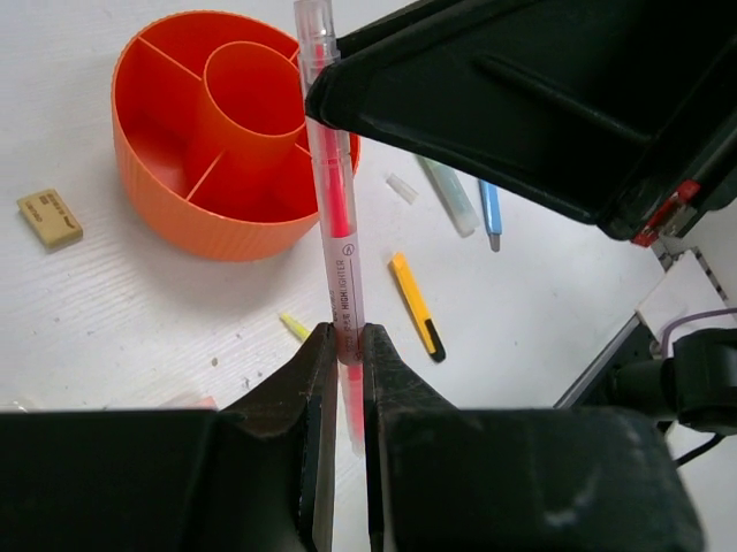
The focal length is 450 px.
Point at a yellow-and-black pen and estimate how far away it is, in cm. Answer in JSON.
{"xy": [417, 305], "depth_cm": 39.9}
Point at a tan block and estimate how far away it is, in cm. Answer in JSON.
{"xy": [48, 216], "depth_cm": 28.0}
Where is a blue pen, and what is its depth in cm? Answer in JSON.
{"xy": [491, 214], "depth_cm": 47.8}
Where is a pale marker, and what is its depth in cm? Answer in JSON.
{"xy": [447, 197], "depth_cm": 45.5}
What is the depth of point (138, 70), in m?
0.264
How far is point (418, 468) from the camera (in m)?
0.031
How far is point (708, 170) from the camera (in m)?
0.106
